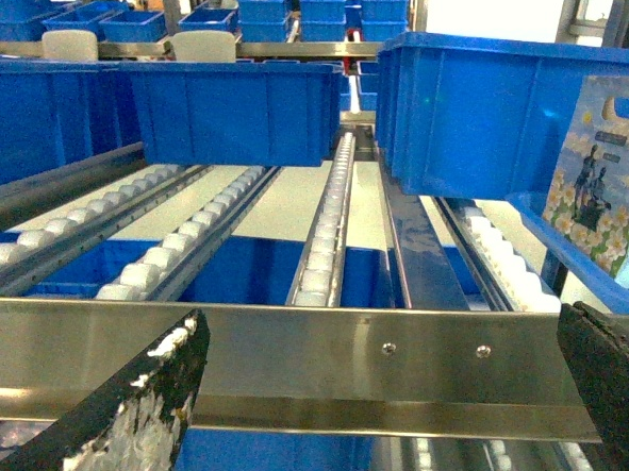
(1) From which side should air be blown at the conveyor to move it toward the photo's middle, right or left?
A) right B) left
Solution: A) right
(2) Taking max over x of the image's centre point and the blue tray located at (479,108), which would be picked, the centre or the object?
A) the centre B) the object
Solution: B) the object
